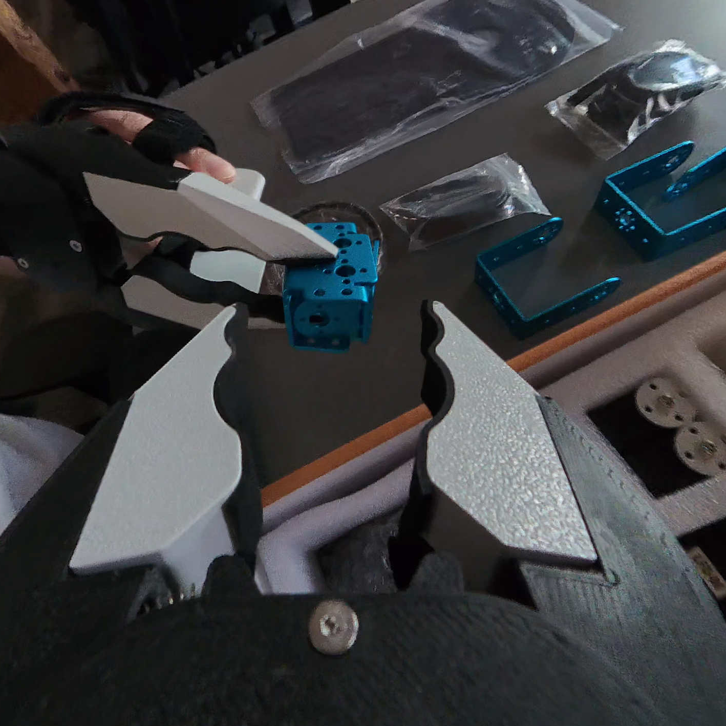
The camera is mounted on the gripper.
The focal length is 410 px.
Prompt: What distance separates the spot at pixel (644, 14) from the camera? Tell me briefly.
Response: 0.349 m from the camera.

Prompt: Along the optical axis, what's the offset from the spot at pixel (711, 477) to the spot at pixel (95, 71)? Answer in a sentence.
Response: It's 1.766 m farther away.

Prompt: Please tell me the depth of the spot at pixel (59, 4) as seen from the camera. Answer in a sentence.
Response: It's about 2.355 m away.

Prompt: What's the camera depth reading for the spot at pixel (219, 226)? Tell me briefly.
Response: 0.153 m or so.

